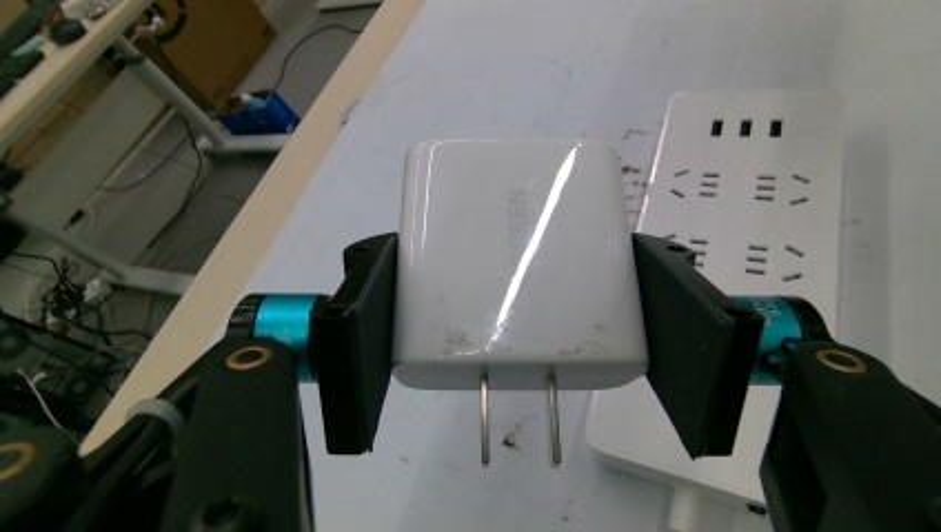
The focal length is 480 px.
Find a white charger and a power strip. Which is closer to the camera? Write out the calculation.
White charger: pixel (520, 320), depth ~ 8.9 cm
Power strip: pixel (746, 182), depth ~ 23.9 cm
Compare the depths: 8.9 < 23.9
Closer: white charger
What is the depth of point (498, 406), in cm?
25.2
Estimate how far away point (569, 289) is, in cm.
9.3
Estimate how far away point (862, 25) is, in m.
0.301
